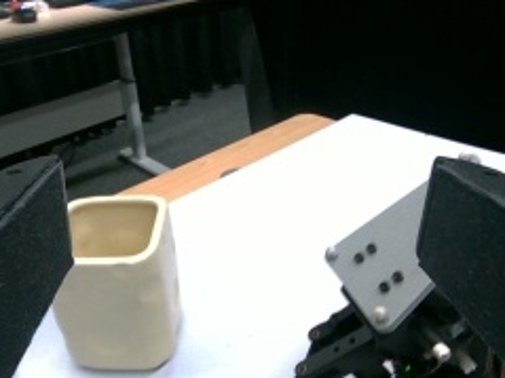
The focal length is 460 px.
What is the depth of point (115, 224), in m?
0.36
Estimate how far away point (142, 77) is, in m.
2.51
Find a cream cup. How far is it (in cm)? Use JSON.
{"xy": [117, 275], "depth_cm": 28.4}
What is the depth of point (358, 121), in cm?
72.8
